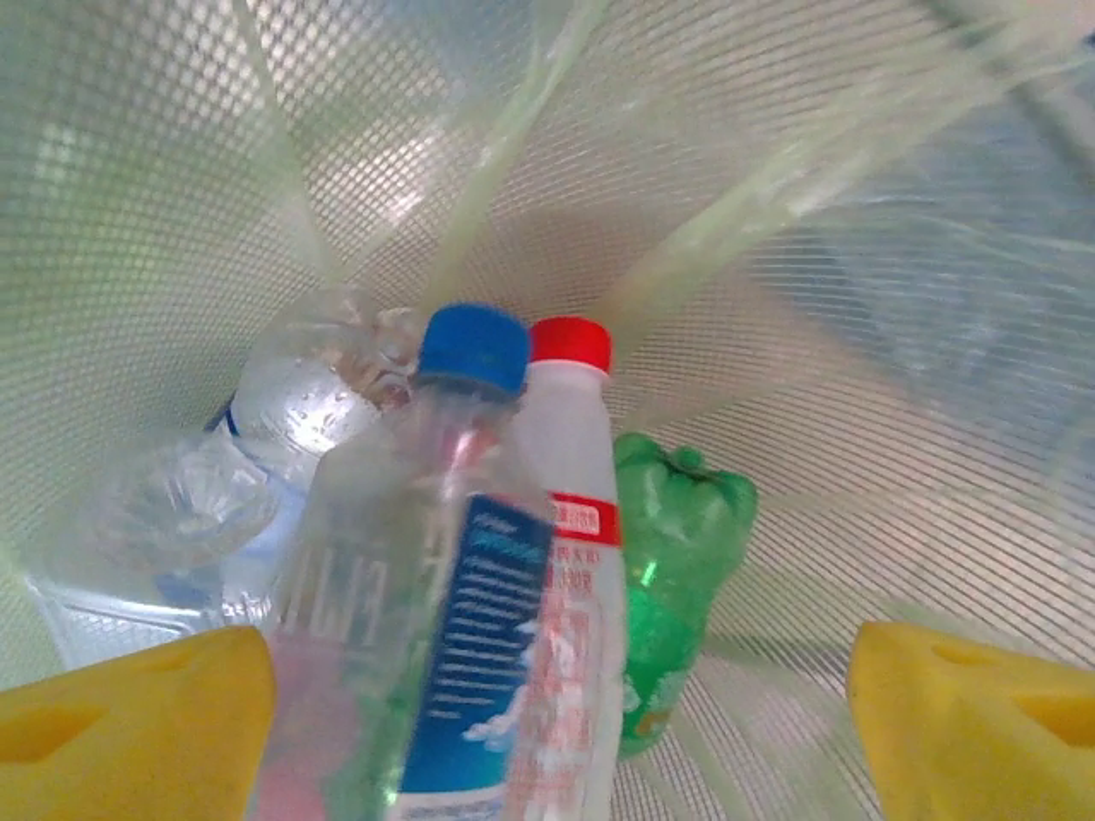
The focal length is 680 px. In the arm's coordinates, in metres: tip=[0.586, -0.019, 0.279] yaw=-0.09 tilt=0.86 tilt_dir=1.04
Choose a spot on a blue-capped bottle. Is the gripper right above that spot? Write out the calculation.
Blue-capped bottle: pixel (404, 633)
Spot straight below the gripper: (445, 649)
Error right in the picture ≈ -0.008 m
Error up in the picture ≈ 0.003 m
Picture right, in the arm's axes = (cos(yaw), sin(yaw)) = (cos(-0.09), sin(-0.09)) = (0.996, -0.090)
Picture up, in the arm's axes = (-sin(yaw), cos(yaw)) = (0.090, 0.996)
Move = error right × picture right + error up × picture up = -0.008 × (0.996, -0.090) + 0.003 × (0.090, 0.996) = (-0.008, 0.004) m
Goal = tip + move = (0.586, -0.019) + (-0.008, 0.004) = (0.578, -0.015) m
Length of the move = √((-0.008)² + 0.004²) = 0.009 m
Lined up (within 0.02 m)? 0.009 < 0.02, so yes
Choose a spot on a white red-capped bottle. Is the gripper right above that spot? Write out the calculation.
White red-capped bottle: pixel (568, 736)
Spot straight below the gripper: (445, 649)
Error right in the picture ≈ 0.041 m
Error up in the picture ≈ -0.023 m
Picture right, in the arm's axes = (cos(yaw), sin(yaw)) = (cos(-0.09), sin(-0.09)) = (0.996, -0.090)
Picture up, in the arm's axes = (-sin(yaw), cos(yaw)) = (0.090, 0.996)
Move = error right × picture right + error up × picture up = 0.041 × (0.996, -0.090) + (-0.023) × (0.090, 0.996) = (0.039, -0.027) m
Goal = tip + move = (0.586, -0.019) + (0.039, -0.027) = (0.625, -0.046) m
Length of the move = √(0.039² + (-0.027)²) = 0.047 m
Lined up (within 0.02 m)? 0.047 ≥ 0.02, so no
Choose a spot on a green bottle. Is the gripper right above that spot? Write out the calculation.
Green bottle: pixel (686, 512)
Spot straight below the gripper: (445, 649)
Error right in the picture ≈ 0.097 m
Error up in the picture ≈ 0.041 m
Picture right, in the arm's axes = (cos(yaw), sin(yaw)) = (cos(-0.09), sin(-0.09)) = (0.996, -0.090)
Picture up, in the arm's axes = (-sin(yaw), cos(yaw)) = (0.090, 0.996)
Move = error right × picture right + error up × picture up = 0.097 × (0.996, -0.090) + 0.041 × (0.090, 0.996) = (0.100, 0.032) m
Goal = tip + move = (0.586, -0.019) + (0.100, 0.032) = (0.686, 0.013) m
Length of the move = √(0.100² + 0.032²) = 0.105 m
Lined up (within 0.02 m)? 0.105 ≥ 0.02, so no
